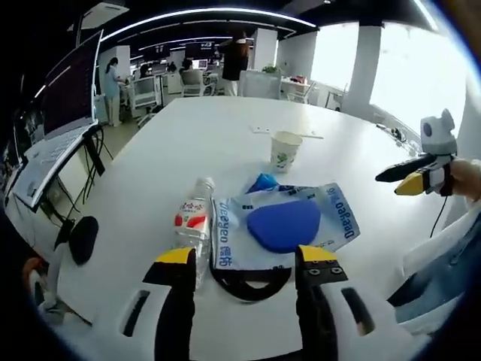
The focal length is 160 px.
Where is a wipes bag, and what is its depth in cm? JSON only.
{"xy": [236, 250], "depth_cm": 19.5}
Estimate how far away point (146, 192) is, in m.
0.285
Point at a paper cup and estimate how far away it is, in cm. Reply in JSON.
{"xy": [282, 152], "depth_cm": 33.2}
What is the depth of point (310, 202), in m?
0.234
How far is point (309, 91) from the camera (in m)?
2.460
